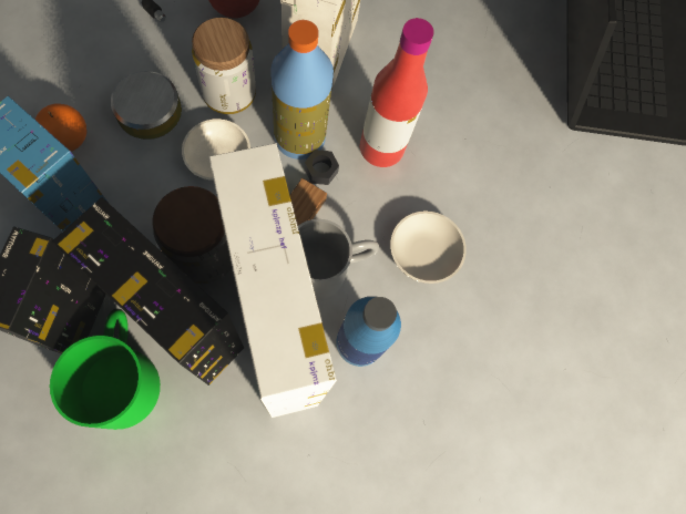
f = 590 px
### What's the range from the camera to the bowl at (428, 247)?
About 74cm

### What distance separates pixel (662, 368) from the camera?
About 73cm

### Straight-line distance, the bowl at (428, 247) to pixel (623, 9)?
About 48cm

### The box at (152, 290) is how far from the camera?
About 51cm

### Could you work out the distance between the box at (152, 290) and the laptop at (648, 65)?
About 75cm

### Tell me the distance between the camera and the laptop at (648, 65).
About 85cm

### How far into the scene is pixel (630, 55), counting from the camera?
About 85cm

